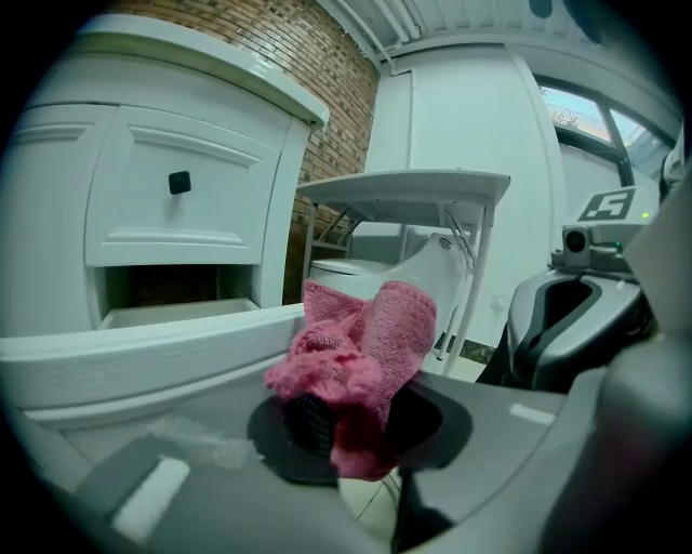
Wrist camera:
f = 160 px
Which of the point at column 291, row 150 and the cloth near column 361, row 351 is the camera farther from? Answer in a sentence.
=> The point at column 291, row 150 is deeper.
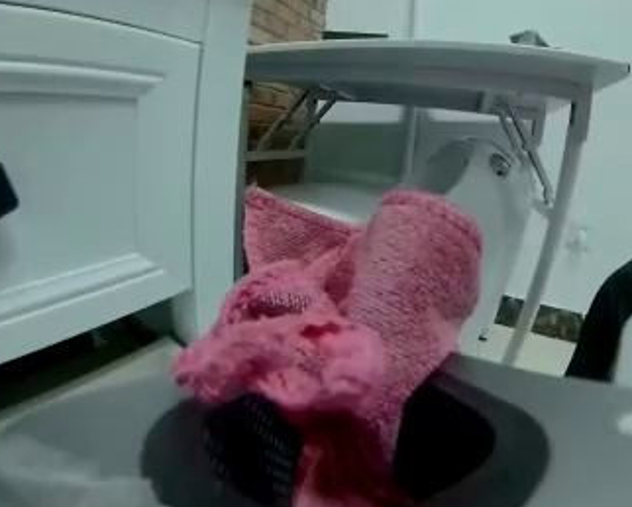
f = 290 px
Which of the cloth near column 350, row 331 and the point at column 218, row 81 is the camera farther from? Answer in a sentence.
=> The point at column 218, row 81 is deeper.
